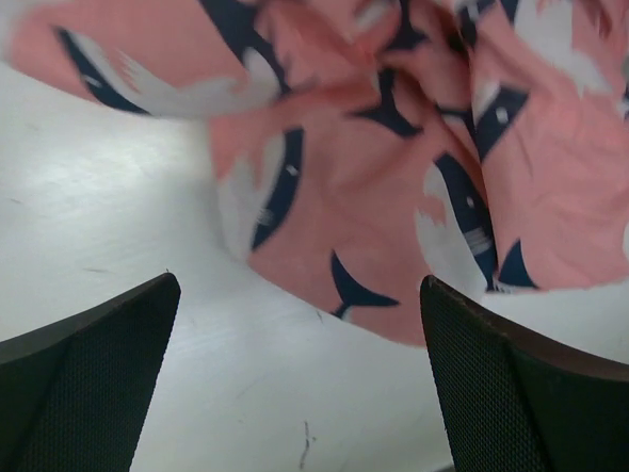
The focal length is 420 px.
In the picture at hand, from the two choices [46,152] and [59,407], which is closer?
[59,407]

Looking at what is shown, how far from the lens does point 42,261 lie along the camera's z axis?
24.5cm

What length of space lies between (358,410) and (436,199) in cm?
18.4

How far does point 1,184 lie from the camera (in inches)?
9.15

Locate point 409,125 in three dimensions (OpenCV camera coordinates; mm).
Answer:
(51, -59, 224)

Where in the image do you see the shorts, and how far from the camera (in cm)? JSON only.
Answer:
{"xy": [399, 145], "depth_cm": 22.4}

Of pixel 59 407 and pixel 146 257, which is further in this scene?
pixel 146 257

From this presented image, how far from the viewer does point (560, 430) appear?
0.064 metres

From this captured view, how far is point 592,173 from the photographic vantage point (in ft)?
0.567

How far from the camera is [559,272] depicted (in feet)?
0.608

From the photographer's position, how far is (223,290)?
10.72 inches

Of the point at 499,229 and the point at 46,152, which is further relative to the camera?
the point at 46,152

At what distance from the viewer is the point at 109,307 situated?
108 millimetres

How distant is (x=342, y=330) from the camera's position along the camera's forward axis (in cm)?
29.7

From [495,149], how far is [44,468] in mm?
181

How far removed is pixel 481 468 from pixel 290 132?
0.600 feet

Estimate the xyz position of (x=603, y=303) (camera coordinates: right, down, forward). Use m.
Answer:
(0.240, 0.056, 0.344)

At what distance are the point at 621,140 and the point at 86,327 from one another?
0.205 meters
